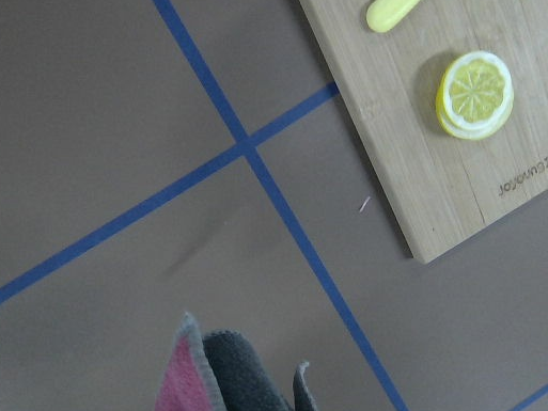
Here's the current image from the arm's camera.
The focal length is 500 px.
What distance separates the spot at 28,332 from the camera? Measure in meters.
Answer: 0.357 meters.
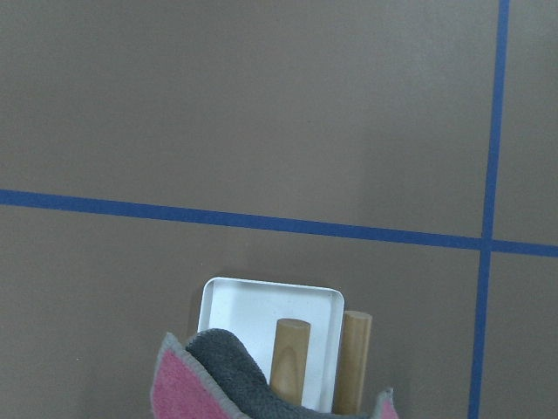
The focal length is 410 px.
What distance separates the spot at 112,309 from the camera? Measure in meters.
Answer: 0.272 meters.
